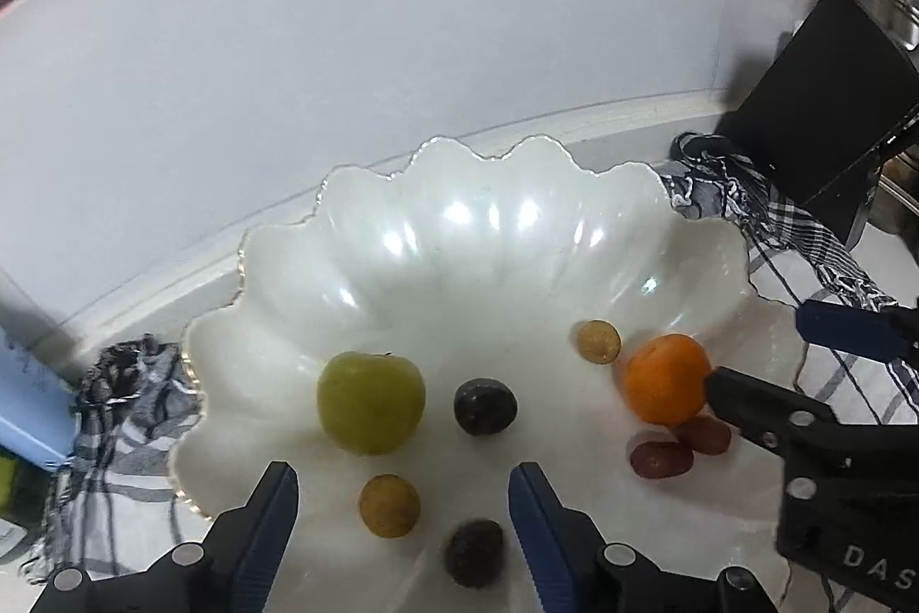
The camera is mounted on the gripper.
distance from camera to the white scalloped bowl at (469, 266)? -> 249mm, roughly.
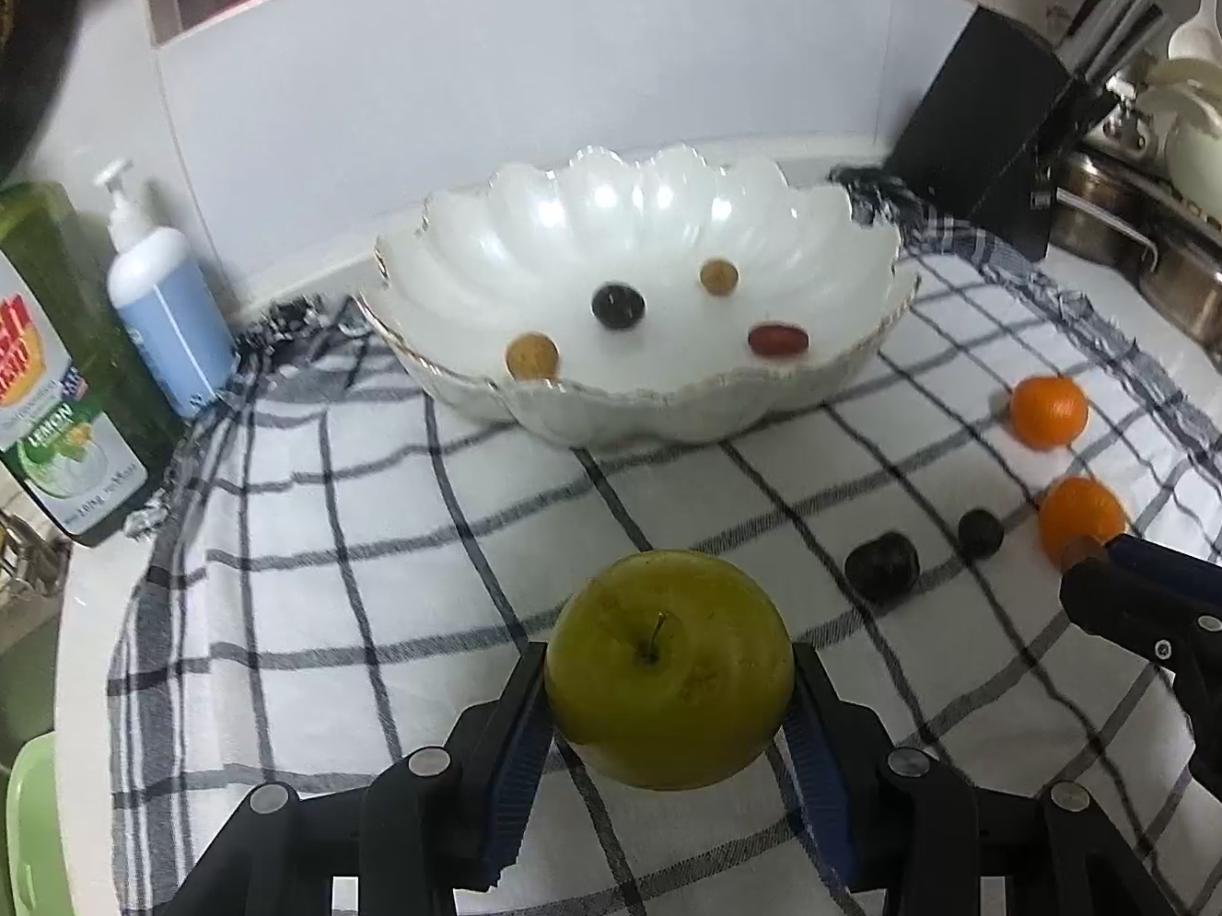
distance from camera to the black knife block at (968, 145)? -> 361mm, roughly.
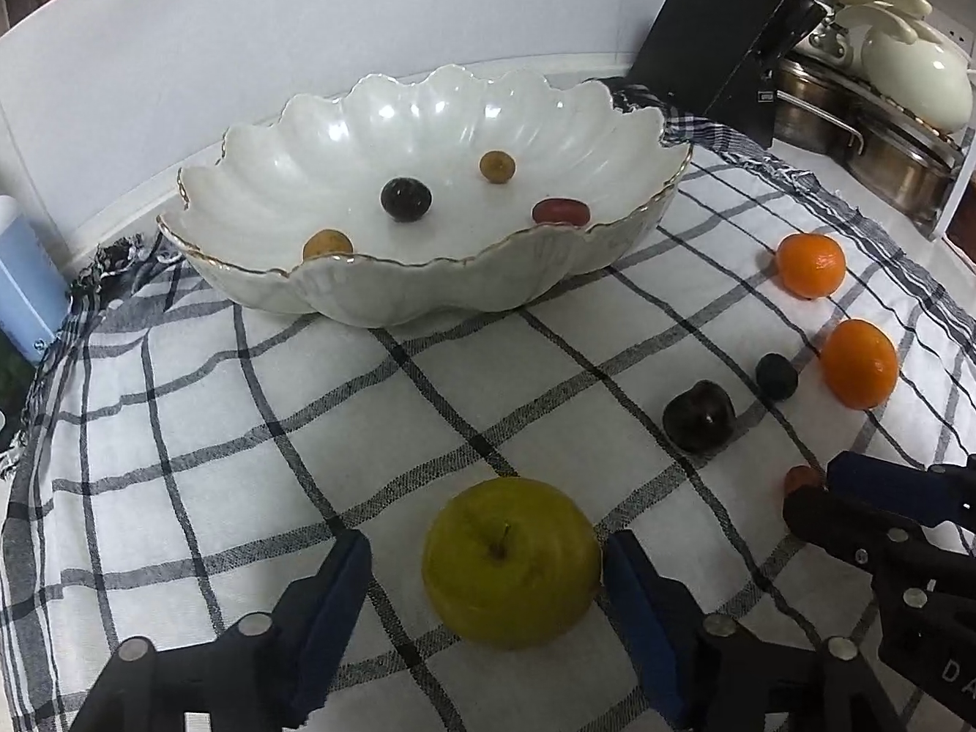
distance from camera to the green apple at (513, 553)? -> 104mm, roughly.
